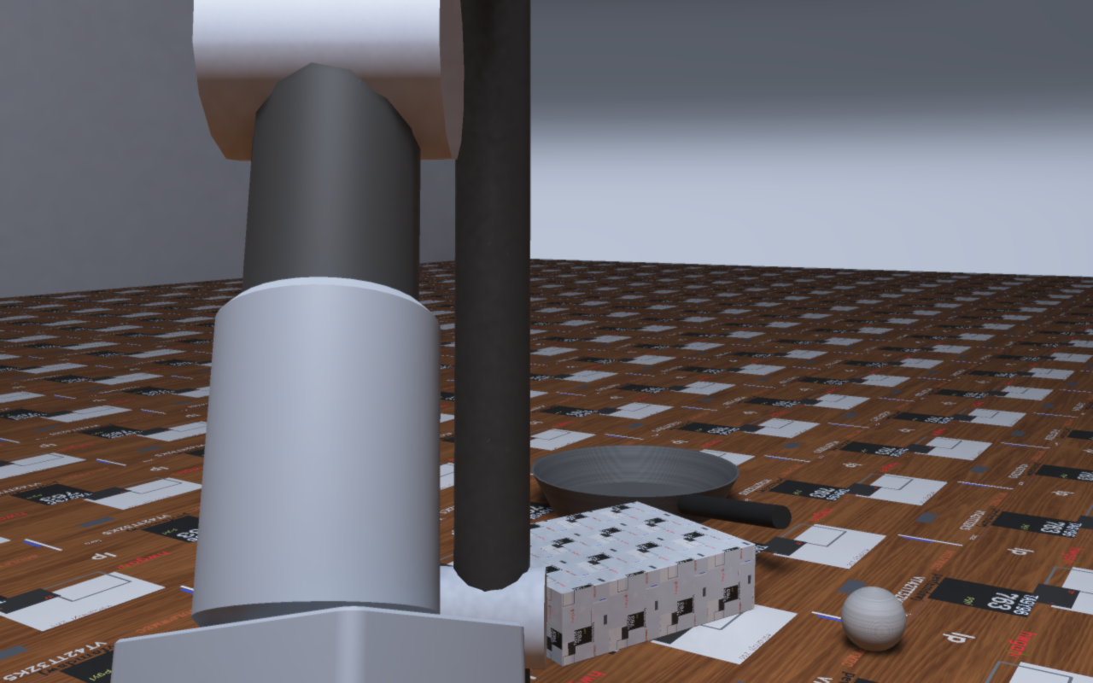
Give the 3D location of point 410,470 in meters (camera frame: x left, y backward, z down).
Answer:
(0.027, -0.219, 0.026)

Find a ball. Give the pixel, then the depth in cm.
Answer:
(873,618), 83.5 cm

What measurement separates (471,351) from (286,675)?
371 millimetres

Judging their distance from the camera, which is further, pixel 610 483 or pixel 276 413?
pixel 610 483

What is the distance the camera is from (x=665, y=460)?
53.27 inches

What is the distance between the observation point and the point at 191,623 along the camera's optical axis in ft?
3.019

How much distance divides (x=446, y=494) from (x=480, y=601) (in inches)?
30.61

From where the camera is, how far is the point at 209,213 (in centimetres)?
474.1

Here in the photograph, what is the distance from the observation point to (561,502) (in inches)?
46.89

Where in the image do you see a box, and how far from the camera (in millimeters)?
[635, 578], 863 millimeters

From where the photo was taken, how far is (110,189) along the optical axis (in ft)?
14.208

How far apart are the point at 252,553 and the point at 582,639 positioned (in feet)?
2.193

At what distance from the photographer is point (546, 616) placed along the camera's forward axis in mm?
571

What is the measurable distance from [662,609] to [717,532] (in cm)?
11.4

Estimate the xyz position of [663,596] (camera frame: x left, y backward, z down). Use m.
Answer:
(-0.095, -0.882, 0.207)

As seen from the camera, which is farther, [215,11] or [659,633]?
[659,633]

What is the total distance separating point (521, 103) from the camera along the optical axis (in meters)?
0.567

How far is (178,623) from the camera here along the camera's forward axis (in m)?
0.920

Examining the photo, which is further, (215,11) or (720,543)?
(720,543)
